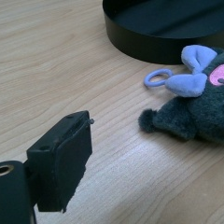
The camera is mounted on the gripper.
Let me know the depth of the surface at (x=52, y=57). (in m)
From where the picture was taken, the surface at (x=52, y=57) is about 0.230 metres away.
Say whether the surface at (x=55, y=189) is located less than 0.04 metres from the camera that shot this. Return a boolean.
False
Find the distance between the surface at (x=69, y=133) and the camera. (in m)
From the lens, the surface at (x=69, y=133) is about 0.082 metres away.
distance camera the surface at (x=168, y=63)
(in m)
From where the picture was taken, the surface at (x=168, y=63) is about 0.199 metres away.
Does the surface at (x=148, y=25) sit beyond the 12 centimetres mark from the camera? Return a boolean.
True
